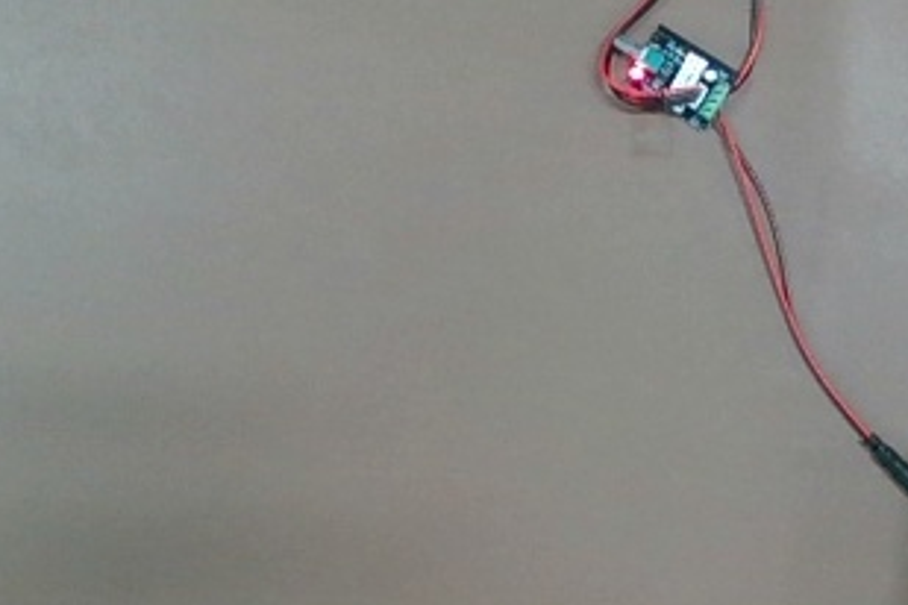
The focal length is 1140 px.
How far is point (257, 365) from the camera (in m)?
0.604
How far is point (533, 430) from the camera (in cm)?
61.0
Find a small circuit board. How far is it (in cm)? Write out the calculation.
Location: (677, 69)
Edges: (639, 50), (723, 103)
Size in pixels = sqrt((723 - 639)^2 + (103 - 50)^2) = 99 px
Actual size: about 5.1 cm
Distance = focal length * actual size / size in pixels = 1140 * 5.1 / 99 = 58.7 cm
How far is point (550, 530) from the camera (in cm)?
61.5
